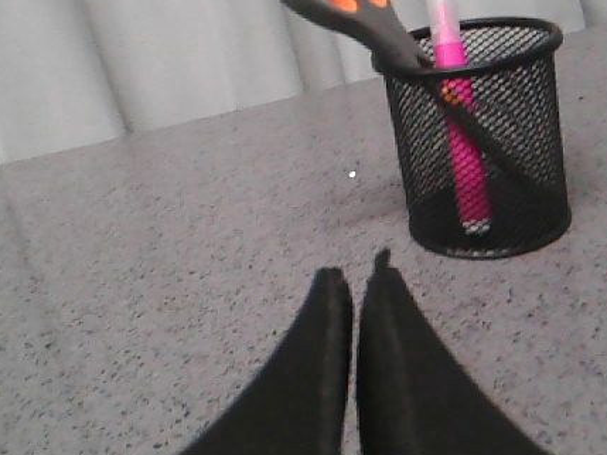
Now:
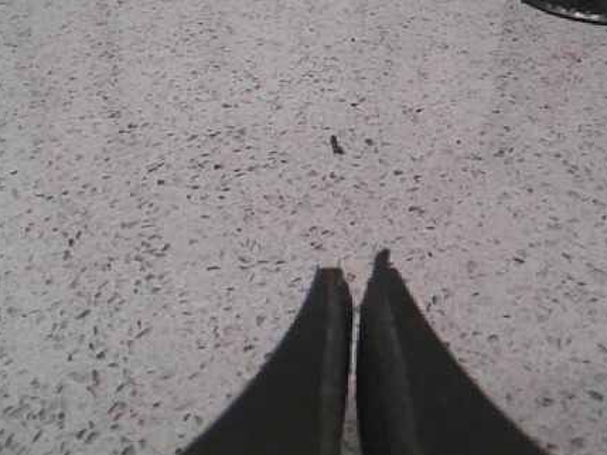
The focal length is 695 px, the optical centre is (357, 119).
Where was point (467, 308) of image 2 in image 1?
out of view
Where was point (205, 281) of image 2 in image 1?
out of view
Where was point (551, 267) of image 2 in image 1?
out of view
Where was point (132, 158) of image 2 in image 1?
out of view
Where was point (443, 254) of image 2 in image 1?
out of view
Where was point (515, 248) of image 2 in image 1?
out of view
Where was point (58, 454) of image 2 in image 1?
out of view
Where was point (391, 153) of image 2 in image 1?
out of view
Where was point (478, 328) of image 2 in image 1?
out of view
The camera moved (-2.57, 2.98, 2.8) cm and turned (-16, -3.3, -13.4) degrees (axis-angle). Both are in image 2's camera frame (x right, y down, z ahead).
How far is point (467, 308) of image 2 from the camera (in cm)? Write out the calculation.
Match in image 1: out of view, so can't triangulate
Depth by eye ≈ 16.9 cm
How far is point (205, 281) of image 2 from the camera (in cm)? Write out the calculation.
Match in image 1: out of view, so can't triangulate
Depth by eye ≈ 17.6 cm
